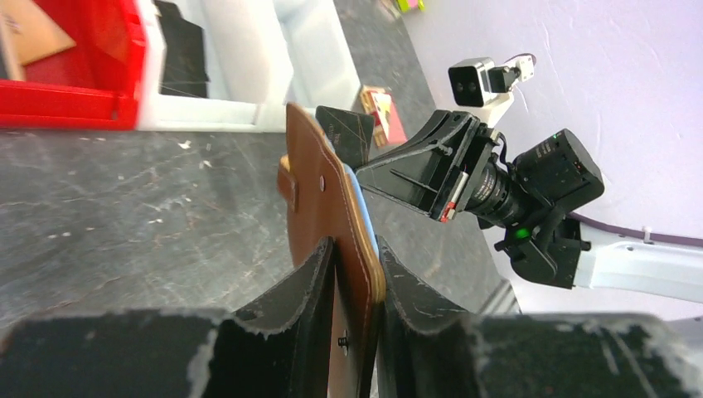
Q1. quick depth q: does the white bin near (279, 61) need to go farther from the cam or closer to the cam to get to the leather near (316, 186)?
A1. closer

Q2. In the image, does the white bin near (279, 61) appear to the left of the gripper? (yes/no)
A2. yes

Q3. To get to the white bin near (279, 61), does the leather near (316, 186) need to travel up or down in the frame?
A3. up

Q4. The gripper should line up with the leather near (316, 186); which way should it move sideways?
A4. left

